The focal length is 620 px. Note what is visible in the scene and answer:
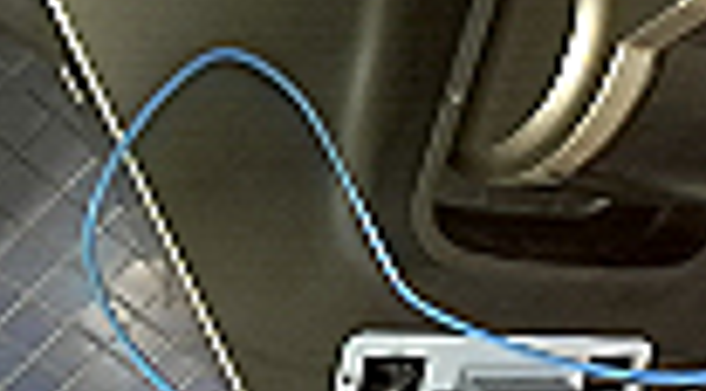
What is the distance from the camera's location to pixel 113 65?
0.248 metres

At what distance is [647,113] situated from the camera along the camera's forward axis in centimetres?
25.2

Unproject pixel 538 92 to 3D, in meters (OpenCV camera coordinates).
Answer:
(0.072, -0.041, 0.256)

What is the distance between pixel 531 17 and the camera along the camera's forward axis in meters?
0.262

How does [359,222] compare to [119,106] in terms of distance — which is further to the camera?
[359,222]

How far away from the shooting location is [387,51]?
294 millimetres

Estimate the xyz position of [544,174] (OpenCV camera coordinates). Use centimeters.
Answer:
(7.8, -0.8, 26.8)

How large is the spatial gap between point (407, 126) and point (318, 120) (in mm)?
42

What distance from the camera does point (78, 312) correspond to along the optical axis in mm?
611

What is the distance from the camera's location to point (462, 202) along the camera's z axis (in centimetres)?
38.8

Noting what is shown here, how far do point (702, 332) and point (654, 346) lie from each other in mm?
41

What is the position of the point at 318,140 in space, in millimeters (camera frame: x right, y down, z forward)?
(-17, -27, 297)

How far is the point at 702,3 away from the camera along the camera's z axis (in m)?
0.217

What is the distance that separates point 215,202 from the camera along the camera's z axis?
0.283 m

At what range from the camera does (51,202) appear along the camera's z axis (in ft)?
1.852

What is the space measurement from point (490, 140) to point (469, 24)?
0.051m

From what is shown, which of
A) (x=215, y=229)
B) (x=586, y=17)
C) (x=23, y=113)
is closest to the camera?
(x=586, y=17)

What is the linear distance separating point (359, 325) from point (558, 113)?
15.1 cm

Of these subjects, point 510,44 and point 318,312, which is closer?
point 510,44

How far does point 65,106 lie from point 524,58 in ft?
1.437

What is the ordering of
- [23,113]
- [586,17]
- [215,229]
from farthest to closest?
[23,113]
[215,229]
[586,17]

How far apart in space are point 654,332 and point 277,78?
0.309 meters

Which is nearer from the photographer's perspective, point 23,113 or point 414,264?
point 414,264
